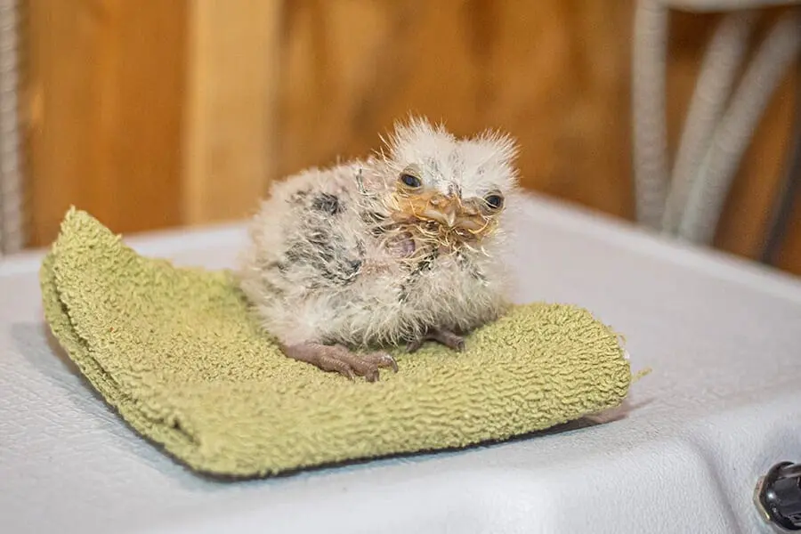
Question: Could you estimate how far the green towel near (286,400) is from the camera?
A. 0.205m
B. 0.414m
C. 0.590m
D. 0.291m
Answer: B

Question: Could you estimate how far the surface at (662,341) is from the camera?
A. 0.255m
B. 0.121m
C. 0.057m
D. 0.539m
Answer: D

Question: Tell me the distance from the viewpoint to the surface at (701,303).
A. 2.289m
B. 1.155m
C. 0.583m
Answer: C

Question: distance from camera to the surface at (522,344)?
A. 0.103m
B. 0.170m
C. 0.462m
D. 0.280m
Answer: C

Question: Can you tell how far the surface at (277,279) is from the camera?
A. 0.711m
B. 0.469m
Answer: B

